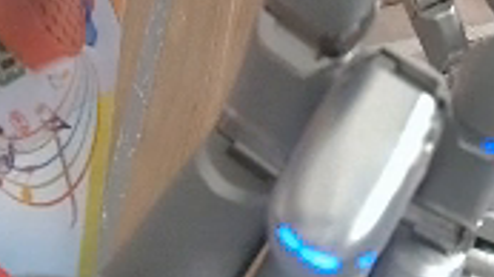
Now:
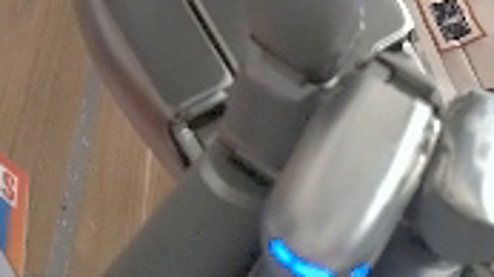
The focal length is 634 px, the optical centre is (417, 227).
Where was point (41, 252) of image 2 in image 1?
[139, 20]
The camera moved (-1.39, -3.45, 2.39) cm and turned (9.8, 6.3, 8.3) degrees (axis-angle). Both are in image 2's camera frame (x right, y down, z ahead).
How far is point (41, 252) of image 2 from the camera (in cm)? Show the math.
Same point in image 1: (139, 20)
Lens distortion: small, but non-square pixels can throw off triangulation
Depth ≈ 39.0 cm
